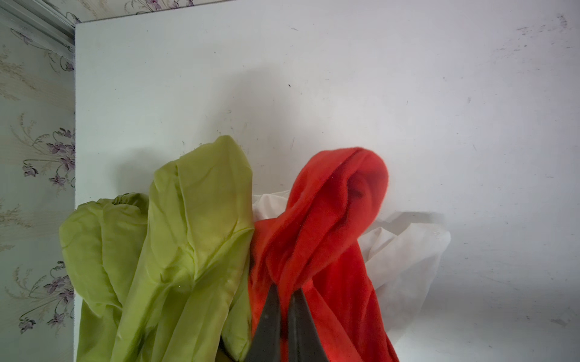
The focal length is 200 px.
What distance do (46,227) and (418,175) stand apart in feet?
2.009

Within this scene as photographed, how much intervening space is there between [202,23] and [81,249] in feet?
1.119

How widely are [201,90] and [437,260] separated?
422 mm

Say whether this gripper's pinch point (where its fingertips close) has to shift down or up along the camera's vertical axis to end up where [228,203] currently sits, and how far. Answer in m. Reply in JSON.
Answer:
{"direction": "up", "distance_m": 0.032}

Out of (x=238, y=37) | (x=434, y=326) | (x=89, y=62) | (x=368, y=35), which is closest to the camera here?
(x=434, y=326)

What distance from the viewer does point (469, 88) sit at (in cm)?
28.5

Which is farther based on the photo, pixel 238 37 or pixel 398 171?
pixel 238 37

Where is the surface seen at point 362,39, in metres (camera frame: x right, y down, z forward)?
(0.115, -0.196, 0.305)

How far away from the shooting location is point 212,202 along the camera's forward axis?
0.522 feet

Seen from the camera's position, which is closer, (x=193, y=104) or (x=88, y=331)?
(x=88, y=331)

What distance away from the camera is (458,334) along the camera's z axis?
269mm

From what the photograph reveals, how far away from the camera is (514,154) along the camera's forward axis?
273 millimetres

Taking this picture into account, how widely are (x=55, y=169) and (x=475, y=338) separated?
2.329 ft

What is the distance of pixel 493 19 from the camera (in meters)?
0.287

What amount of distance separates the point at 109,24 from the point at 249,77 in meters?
0.273

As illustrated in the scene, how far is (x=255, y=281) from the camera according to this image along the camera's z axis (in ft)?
0.337

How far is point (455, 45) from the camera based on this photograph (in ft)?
0.951

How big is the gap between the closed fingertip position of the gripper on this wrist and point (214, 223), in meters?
0.084

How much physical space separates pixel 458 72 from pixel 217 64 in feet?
1.180

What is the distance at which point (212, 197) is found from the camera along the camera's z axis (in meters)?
0.160

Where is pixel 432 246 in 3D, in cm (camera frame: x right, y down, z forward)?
(20.1, 8.6, 27.8)

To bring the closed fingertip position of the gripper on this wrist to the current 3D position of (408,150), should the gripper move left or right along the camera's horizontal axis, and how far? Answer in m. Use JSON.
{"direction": "right", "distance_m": 0.175}

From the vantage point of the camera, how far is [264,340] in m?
0.062

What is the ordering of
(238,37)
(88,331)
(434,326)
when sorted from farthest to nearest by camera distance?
1. (238,37)
2. (434,326)
3. (88,331)

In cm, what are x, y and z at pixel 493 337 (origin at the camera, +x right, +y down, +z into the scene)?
(27.0, 19.4, 26.4)

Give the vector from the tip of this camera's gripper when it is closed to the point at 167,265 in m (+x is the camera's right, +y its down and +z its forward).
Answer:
(-0.088, 0.011, 0.059)

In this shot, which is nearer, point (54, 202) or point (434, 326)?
point (434, 326)
